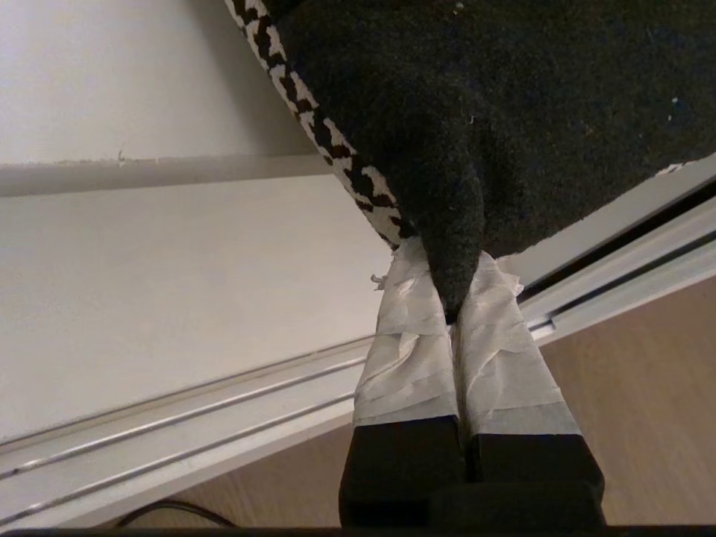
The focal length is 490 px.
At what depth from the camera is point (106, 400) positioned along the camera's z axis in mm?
558

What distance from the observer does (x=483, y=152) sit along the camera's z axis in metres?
0.156

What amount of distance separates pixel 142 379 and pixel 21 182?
0.452m

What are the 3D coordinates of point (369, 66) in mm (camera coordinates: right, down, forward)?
(4, -64, 154)

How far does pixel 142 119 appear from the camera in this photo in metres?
0.200

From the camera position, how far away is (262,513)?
629mm

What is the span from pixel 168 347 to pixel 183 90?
46.2 cm

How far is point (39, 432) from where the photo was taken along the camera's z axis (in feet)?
1.708

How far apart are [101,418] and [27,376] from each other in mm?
87

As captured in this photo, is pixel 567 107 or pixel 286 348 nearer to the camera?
pixel 567 107

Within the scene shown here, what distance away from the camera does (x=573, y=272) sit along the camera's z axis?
2.500 feet

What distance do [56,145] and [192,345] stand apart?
0.472m

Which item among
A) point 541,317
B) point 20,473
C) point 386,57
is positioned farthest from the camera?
point 541,317

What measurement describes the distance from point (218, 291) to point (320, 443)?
26.1cm

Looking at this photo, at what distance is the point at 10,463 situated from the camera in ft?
1.643

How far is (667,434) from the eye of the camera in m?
1.030

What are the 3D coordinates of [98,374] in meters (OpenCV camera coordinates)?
(-0.293, 0.121, 0.566)

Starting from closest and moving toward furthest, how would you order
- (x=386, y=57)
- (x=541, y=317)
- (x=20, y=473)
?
(x=386, y=57)
(x=20, y=473)
(x=541, y=317)

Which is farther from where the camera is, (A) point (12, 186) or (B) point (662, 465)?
(B) point (662, 465)

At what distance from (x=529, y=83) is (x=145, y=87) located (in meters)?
0.156

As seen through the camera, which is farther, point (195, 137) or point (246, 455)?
point (246, 455)

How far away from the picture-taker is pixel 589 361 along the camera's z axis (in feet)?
3.351

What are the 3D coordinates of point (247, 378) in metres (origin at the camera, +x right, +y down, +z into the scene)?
(-0.141, 0.143, 0.635)
